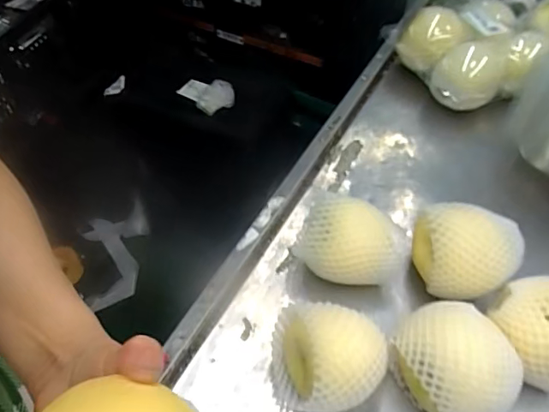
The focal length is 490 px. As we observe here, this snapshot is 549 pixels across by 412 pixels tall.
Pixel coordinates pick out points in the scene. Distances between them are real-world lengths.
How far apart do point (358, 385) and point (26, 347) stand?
0.271 m

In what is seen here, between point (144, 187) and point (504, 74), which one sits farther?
point (144, 187)

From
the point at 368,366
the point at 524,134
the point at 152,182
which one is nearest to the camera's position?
the point at 368,366

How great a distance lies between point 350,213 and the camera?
1.716 feet

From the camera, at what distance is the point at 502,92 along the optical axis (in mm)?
719

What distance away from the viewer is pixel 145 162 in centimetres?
126.3

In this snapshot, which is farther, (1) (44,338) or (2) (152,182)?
(2) (152,182)

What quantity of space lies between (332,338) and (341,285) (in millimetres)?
119

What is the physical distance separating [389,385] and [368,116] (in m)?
0.395

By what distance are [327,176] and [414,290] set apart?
18.7cm

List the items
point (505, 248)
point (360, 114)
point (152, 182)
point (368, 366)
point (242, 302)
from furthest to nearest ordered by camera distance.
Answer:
point (152, 182), point (360, 114), point (242, 302), point (505, 248), point (368, 366)

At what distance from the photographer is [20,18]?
1.121 m

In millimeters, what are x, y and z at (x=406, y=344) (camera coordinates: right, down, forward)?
(115, 122, 448)

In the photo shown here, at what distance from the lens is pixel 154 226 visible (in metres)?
1.427

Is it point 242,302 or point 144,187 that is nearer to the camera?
point 242,302

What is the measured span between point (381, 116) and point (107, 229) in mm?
978

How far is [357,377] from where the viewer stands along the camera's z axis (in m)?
0.430

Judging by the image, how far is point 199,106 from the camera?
1.086 meters

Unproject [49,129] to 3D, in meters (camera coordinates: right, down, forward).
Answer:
(-0.559, -0.189, 1.169)

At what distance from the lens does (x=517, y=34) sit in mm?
718

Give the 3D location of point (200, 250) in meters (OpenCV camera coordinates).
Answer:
(-0.225, 0.134, 1.473)

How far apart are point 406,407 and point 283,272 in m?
0.185

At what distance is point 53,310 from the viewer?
299 millimetres
